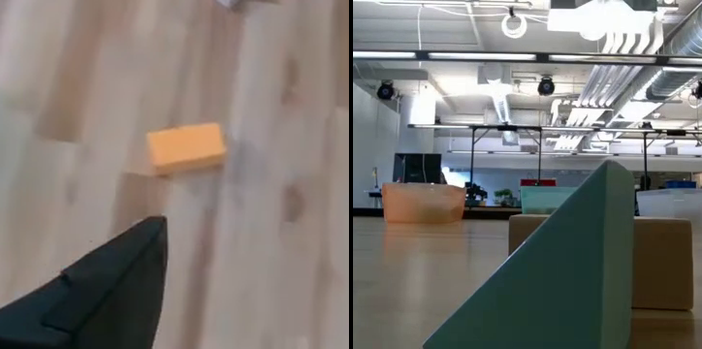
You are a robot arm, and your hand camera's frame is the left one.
Q1. I need the width of the orange block at <188, 149>. In mm, please.
A1. 37

Q2. I'd like the distance from the camera to the orange block at <188, 149>. In mm, please.
A2. 387

Q3. Tell me the actual length of the orange block at <188, 149>. In mm, please.
A3. 64

